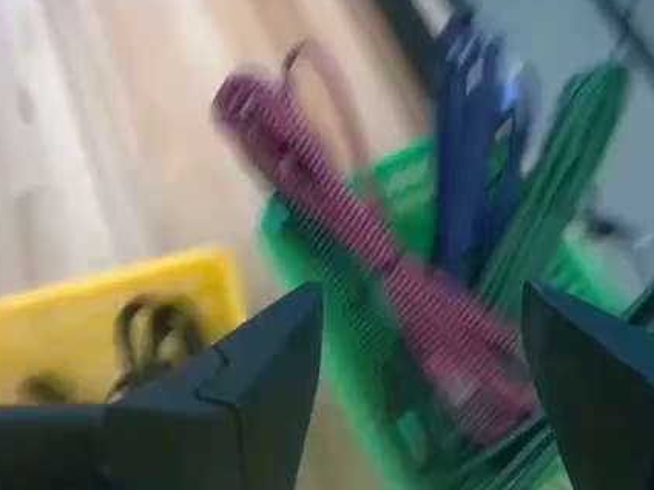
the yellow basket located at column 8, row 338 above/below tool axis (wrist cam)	down by 6 centimeters
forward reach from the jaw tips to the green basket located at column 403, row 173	12 centimeters
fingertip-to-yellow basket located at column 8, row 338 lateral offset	left by 15 centimeters
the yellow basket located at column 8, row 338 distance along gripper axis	7 centimeters
